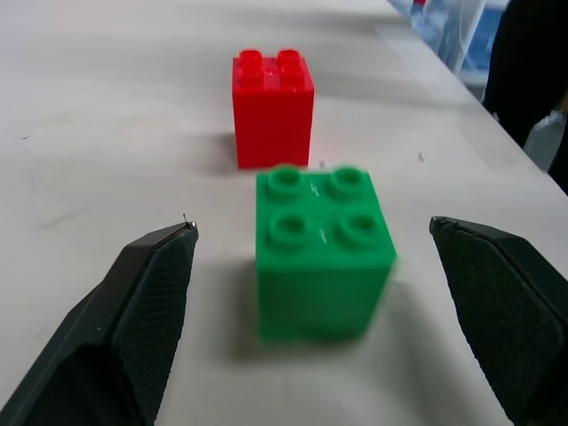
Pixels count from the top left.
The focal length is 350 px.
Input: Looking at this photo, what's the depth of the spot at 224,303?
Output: Approximately 0.105 m
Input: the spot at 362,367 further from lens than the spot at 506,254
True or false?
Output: True
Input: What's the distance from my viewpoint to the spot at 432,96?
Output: Approximately 0.209 m
